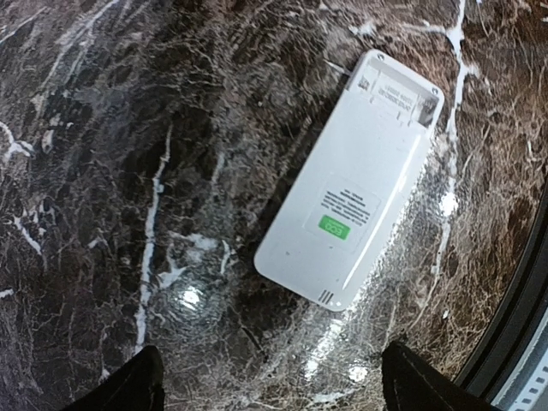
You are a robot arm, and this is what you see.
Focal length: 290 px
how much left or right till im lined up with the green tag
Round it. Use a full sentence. The sideways correction needed to align the end effector with the green tag is 3 centimetres right.
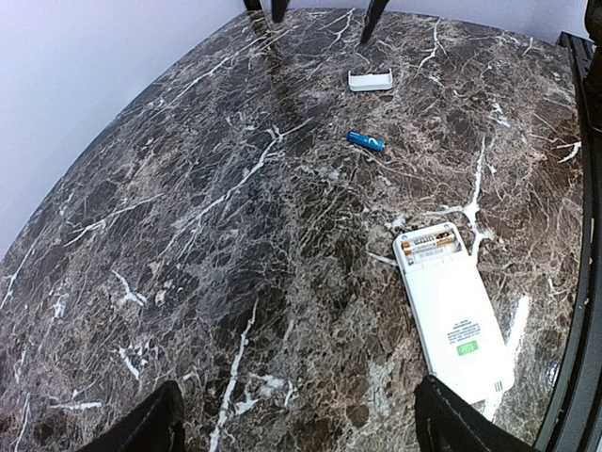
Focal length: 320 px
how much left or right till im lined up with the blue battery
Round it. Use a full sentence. The sideways correction needed to align the end effector with the blue battery is 8 centimetres right.
